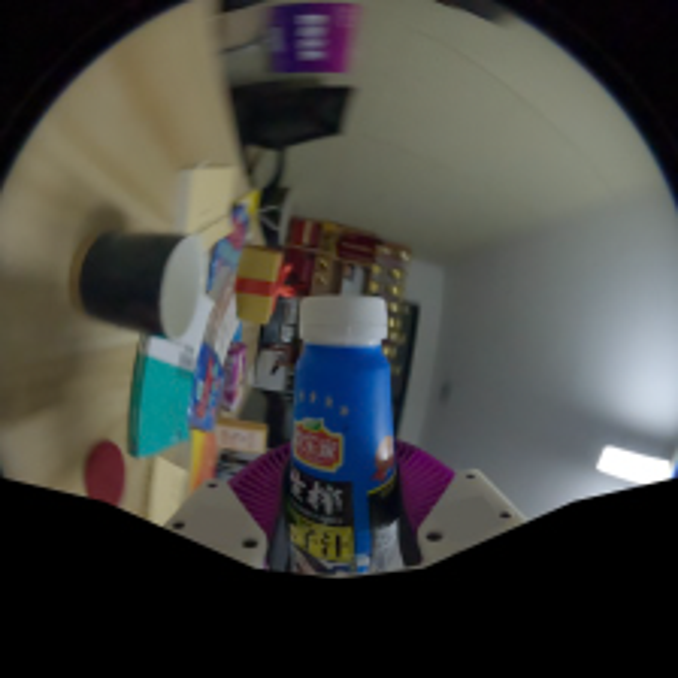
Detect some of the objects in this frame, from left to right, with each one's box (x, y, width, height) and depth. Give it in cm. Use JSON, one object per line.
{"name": "black paper cup", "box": [73, 233, 133, 106], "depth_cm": 13.6}
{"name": "teal box", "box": [130, 351, 64, 106], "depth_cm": 30.0}
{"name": "colorful snack package", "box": [188, 345, 36, 85], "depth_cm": 51.8}
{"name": "beige box", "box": [215, 418, 54, 36], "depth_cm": 69.2}
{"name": "yellow gift box", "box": [236, 245, 52, 79], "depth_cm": 67.3}
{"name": "red box", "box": [285, 248, 30, 49], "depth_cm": 315.5}
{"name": "red box", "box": [288, 218, 33, 30], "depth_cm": 311.9}
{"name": "red box", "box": [336, 233, 45, 33], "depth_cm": 326.7}

